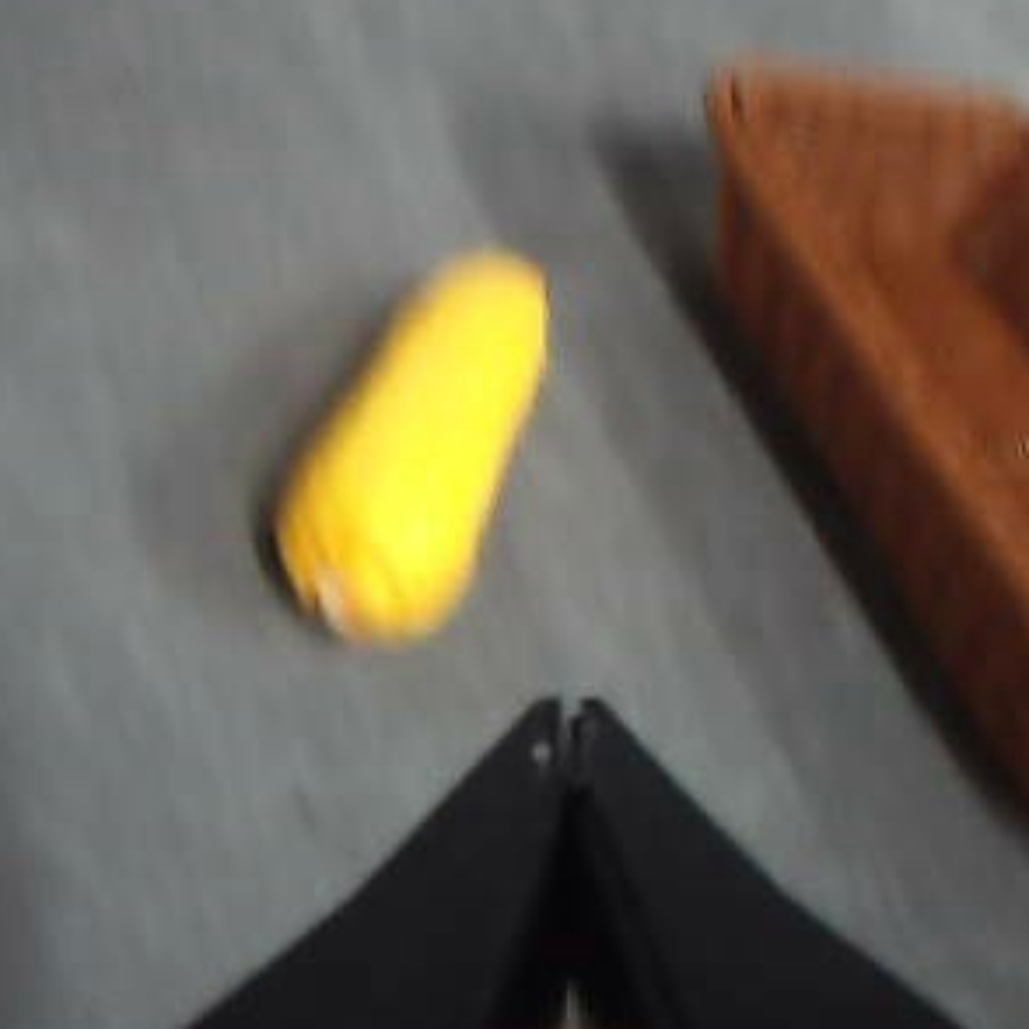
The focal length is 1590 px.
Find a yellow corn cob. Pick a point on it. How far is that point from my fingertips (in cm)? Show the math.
Where the fingertips would meet: at (564, 753), depth ≈ 13.3 cm
Yellow corn cob: at (386, 502), depth ≈ 36.0 cm
Ahead = object depth - fingertip depth = 36.0 - 13.3 = 22.7 cm
Right of the fingertips ≈ -4.0 cm
Down from the fingertips ≈ -1.1 cm
Distance = √(ahead² + right² + down²) = √(22.7² + (-4.0)² + (-1.1)²) = 23.1 cm
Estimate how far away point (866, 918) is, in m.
0.392
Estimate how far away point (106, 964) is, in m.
0.293
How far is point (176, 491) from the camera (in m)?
0.374
